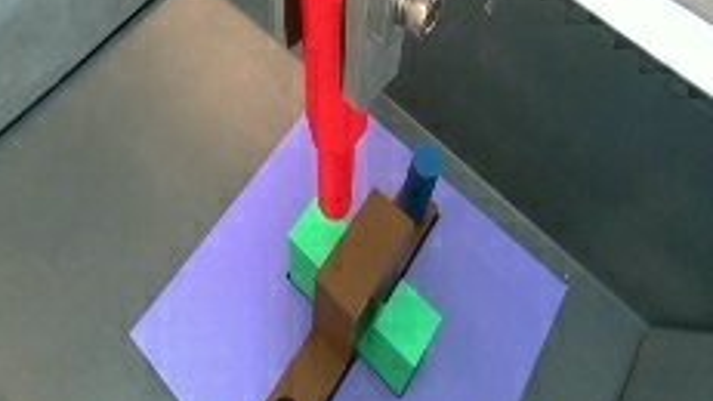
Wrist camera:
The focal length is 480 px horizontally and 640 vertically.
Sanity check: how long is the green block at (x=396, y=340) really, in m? 0.055
